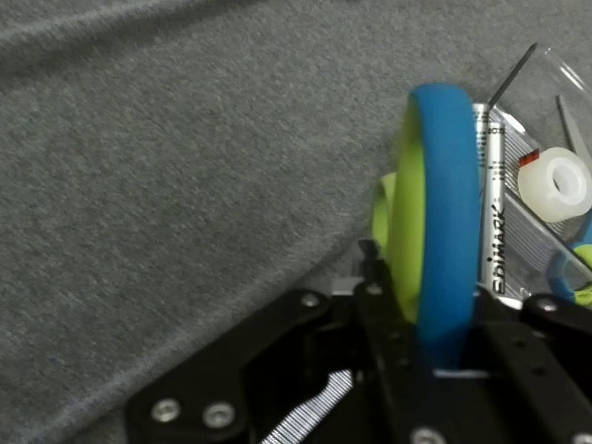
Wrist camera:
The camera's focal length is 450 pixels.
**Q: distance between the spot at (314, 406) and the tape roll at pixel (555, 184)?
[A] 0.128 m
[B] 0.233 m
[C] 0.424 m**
B

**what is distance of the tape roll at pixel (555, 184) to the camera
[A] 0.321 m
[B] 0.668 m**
A

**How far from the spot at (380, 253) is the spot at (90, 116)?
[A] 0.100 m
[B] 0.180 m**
B

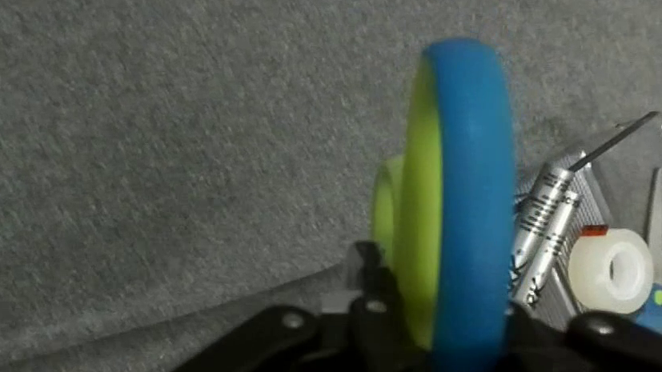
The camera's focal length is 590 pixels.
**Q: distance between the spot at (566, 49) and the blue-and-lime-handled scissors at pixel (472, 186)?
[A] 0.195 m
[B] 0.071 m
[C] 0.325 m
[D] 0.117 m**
C

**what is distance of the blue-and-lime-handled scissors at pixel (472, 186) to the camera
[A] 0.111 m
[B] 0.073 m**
A

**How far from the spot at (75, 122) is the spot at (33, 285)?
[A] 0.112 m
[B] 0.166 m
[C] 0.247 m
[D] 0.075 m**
D

